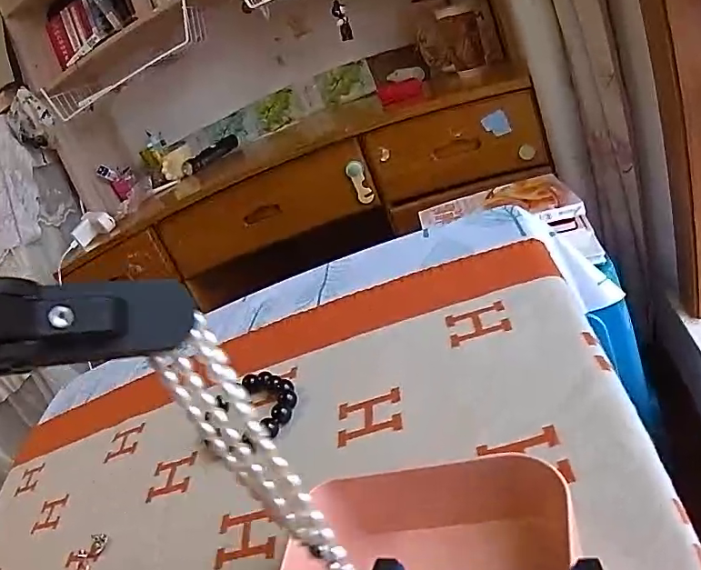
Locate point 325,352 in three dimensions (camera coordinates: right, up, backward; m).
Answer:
(-0.020, -0.055, -0.461)

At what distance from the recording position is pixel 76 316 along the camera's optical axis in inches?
4.74

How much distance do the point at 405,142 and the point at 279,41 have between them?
702 mm

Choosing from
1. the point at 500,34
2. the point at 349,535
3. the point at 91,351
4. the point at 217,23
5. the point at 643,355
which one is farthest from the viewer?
the point at 217,23

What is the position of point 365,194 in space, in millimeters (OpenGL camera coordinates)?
(25, 183, -1111)

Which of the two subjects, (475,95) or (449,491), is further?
(475,95)

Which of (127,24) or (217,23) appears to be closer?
(127,24)

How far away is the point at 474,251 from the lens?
0.518m

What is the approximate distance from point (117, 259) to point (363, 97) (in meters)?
0.749

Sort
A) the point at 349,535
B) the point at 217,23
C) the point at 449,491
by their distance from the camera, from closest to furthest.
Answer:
the point at 449,491, the point at 349,535, the point at 217,23

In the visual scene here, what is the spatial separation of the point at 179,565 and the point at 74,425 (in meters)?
0.353

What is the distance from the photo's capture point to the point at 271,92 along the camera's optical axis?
1.568 metres

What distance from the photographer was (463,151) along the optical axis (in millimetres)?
1039

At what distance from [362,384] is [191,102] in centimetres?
145.2

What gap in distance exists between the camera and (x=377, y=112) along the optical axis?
1123 mm

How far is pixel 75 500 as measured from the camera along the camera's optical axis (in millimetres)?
451

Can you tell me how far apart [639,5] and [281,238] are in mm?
810

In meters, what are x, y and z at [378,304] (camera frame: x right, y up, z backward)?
(0.025, -0.017, -0.497)

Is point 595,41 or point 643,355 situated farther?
point 643,355

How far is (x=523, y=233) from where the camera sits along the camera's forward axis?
515mm

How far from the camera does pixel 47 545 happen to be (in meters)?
0.412

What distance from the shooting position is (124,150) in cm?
165.6

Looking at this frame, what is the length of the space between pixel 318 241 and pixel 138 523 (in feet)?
2.843
